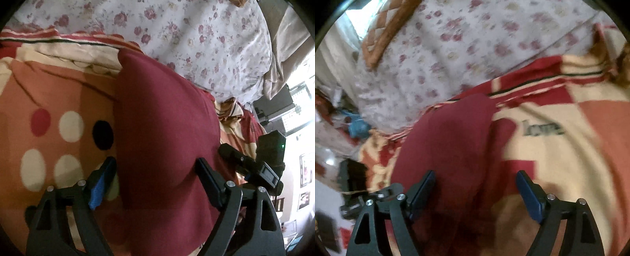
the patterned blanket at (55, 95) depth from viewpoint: 103mm
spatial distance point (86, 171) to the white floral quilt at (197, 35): 340mm
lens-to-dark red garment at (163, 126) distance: 106mm
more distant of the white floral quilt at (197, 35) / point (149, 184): the white floral quilt at (197, 35)
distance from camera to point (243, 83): 434mm
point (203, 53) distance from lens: 261mm
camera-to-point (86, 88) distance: 138mm
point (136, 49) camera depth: 186mm
